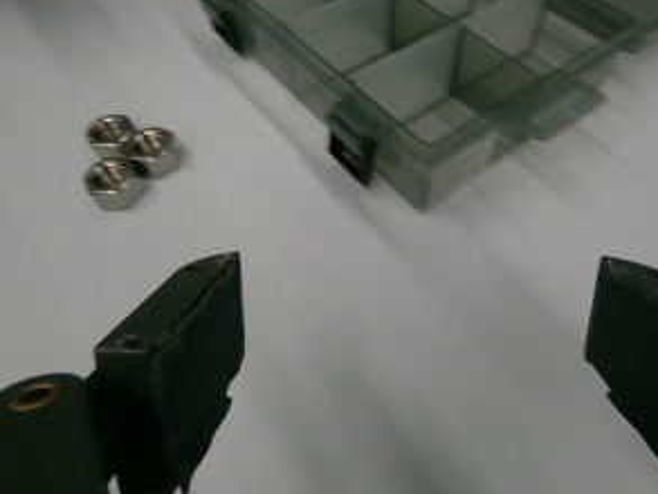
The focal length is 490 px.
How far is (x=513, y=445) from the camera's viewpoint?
15.5 cm

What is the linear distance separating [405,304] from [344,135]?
0.07 m

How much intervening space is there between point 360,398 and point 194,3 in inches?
10.30

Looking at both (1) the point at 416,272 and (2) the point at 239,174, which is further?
(2) the point at 239,174

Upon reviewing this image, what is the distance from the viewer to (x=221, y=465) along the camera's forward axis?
16.3cm

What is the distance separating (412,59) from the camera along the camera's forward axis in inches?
8.25

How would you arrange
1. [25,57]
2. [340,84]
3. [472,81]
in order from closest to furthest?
[340,84], [472,81], [25,57]

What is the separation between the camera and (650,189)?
0.20 m

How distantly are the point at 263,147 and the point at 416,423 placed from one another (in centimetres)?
14.3

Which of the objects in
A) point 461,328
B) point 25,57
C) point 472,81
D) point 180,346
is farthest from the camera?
point 25,57

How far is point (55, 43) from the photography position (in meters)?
0.30

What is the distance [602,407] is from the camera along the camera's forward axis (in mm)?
158

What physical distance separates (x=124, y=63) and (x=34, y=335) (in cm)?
16.0

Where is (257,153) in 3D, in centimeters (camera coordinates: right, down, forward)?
(-3.3, -4.4, 23.4)

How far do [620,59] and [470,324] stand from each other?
0.18 metres

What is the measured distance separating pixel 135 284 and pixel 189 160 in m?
0.07

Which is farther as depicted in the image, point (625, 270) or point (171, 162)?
point (171, 162)

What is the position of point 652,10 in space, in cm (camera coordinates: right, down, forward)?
(18.6, -13.6, 26.3)

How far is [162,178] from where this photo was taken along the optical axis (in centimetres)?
23.2

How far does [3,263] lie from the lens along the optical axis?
0.21 metres

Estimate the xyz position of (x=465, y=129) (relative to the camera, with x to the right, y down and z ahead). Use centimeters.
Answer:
(5.1, -4.4, 17.8)

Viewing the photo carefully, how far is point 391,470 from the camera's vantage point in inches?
6.15

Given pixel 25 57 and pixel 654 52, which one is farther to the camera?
pixel 25 57
